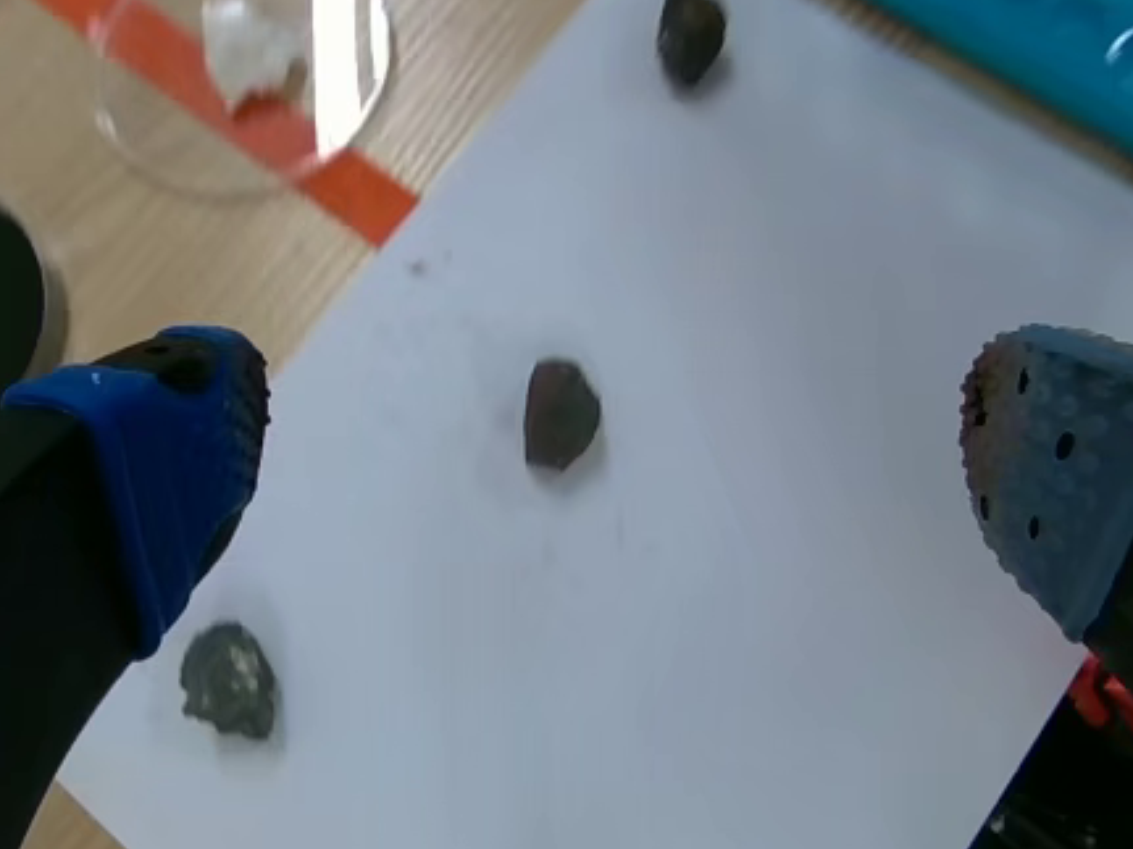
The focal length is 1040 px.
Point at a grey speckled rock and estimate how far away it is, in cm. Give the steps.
Pixel: (227, 679)
Edges: (219, 732), (243, 627)
Size in the image = sqrt((243 - 219)^2 + (732 - 627)^2) = 108 px
True size ≈ 2.5 cm
Distance = focal length * true size / size in the image = 1040 * 2.5 / 108 = 24.1 cm
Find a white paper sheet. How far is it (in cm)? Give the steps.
Pixel: (687, 708)
Edges: (301, 352), (1014, 764)
Size in the image = sqrt((1014 - 301)^2 + (764 - 352)^2) = 823 px
True size ≈ 20.8 cm
Distance = focal length * true size / size in the image = 1040 * 20.8 / 823 = 26.3 cm
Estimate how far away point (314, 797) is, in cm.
25.3
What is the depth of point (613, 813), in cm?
24.8
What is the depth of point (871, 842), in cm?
24.3
